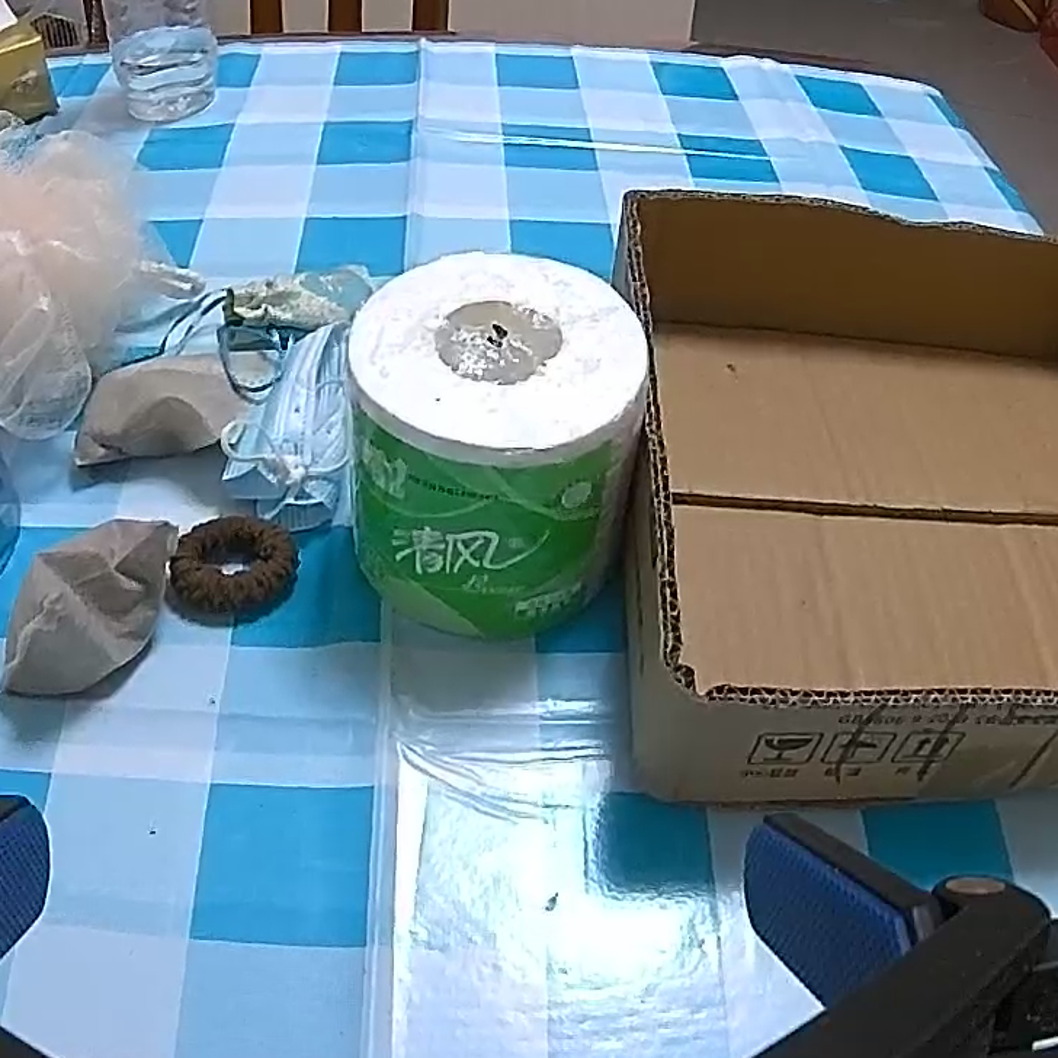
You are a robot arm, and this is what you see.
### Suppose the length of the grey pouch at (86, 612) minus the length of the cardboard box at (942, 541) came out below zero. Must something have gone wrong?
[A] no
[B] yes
[A]

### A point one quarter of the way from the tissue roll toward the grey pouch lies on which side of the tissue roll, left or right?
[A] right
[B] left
[B]

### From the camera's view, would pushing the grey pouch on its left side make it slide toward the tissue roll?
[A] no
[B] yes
[B]

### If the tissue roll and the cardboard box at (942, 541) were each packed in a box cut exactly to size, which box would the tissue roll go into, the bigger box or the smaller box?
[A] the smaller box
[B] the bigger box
[A]

